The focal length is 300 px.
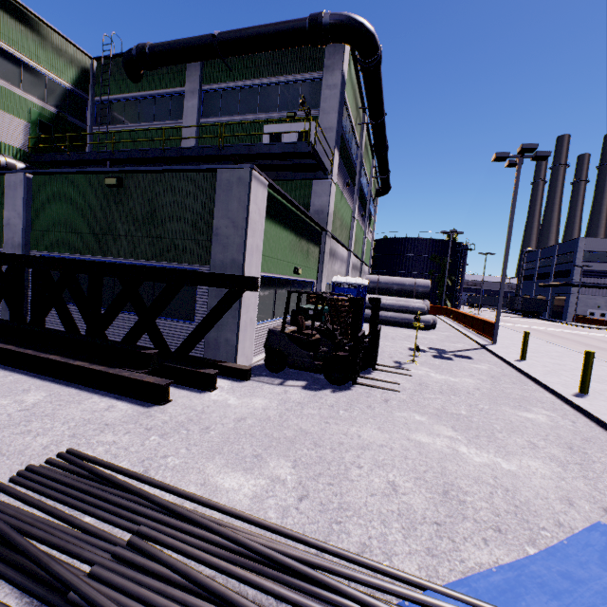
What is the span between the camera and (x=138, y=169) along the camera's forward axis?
324 inches

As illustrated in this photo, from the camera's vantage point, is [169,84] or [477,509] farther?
[169,84]

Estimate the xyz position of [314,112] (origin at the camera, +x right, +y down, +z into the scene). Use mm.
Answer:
(543, -9519, 15117)

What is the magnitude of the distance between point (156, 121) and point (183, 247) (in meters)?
14.4

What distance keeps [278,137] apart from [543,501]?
16769 millimetres

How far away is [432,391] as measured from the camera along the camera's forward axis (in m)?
7.78

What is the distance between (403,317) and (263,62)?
56.0 feet

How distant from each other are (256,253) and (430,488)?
6.25 meters

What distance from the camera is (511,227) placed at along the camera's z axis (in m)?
15.7

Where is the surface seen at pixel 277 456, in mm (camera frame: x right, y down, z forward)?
(-364, 2137, 4234)

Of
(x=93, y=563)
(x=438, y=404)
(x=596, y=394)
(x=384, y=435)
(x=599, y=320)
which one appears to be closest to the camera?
(x=93, y=563)

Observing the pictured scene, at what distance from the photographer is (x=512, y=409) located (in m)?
7.02

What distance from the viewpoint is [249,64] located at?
1605cm

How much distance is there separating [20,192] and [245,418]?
10.8 m

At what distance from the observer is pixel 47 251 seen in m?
9.77

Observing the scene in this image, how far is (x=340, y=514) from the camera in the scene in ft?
10.7

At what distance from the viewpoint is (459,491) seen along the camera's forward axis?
12.6ft

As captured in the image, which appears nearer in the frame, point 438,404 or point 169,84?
point 438,404

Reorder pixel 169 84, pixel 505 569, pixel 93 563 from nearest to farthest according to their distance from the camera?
pixel 93 563 < pixel 505 569 < pixel 169 84

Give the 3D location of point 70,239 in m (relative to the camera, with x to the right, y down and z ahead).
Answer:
(-7.25, -1.99, 9.45)

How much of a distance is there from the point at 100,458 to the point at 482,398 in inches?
313

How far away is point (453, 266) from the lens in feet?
178
